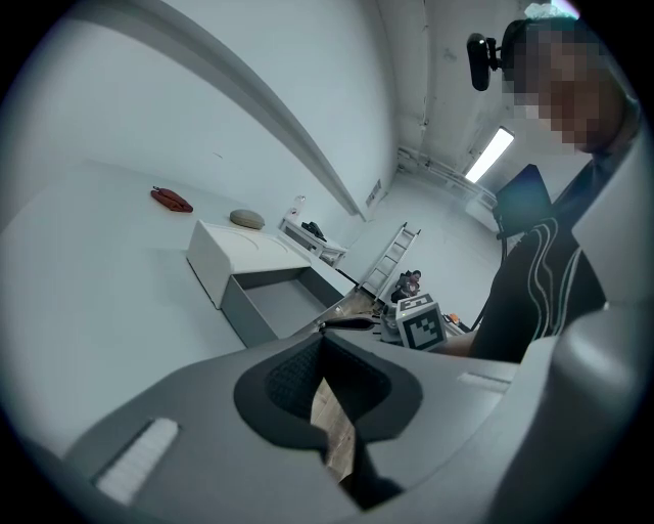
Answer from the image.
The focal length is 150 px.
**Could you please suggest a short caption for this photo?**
Gripper view of a white workspace

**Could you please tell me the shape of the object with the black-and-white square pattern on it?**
Roughly a cube

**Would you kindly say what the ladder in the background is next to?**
The ladder is next to a white wall.

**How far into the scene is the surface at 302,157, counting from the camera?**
The depth is 1251mm.

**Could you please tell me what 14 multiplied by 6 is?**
84

